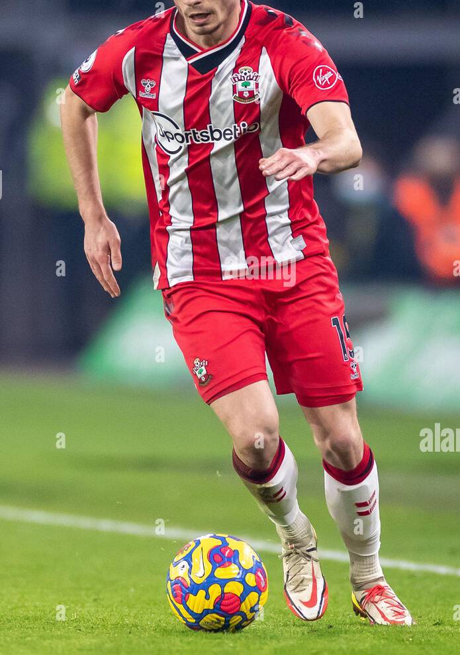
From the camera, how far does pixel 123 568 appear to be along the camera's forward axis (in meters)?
7.54

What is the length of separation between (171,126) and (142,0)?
57.6 ft

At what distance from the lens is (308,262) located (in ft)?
19.3

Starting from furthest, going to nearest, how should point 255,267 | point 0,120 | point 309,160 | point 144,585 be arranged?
point 0,120 > point 144,585 > point 255,267 > point 309,160

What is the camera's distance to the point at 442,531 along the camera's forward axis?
349 inches

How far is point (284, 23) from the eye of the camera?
19.1 ft

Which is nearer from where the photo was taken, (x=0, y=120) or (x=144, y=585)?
(x=144, y=585)

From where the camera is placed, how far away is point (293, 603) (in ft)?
19.5

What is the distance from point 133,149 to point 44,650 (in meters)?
18.0

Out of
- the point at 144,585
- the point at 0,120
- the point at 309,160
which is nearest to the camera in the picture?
the point at 309,160

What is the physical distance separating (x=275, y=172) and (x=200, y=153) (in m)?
1.02

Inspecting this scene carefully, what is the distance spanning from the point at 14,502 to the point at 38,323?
1512cm

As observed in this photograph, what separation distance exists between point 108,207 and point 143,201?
74cm

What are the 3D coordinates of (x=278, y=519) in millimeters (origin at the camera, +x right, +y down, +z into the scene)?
(181, 717, 6046)

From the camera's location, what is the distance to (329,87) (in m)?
5.53

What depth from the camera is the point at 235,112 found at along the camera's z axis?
5.77m

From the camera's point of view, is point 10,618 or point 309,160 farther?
point 10,618

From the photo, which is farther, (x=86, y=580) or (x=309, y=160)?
(x=86, y=580)

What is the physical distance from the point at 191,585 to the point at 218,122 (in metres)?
1.65

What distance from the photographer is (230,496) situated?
33.8ft

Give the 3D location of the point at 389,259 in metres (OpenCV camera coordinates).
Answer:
(2.10, -0.90, 21.22)

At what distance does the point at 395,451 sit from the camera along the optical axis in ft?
41.3

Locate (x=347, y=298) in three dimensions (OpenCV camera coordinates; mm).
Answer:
(1283, -317, 17570)
